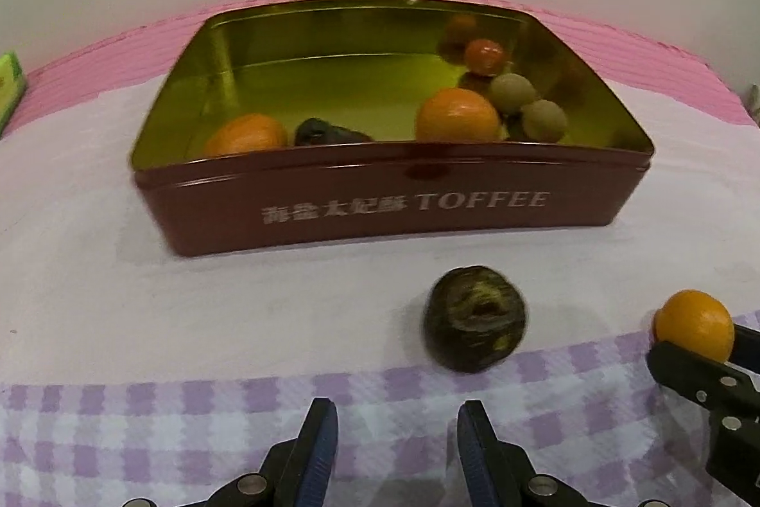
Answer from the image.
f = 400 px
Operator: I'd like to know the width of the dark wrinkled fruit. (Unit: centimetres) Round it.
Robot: 4
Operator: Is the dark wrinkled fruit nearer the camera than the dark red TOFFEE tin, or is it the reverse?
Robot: dark wrinkled fruit
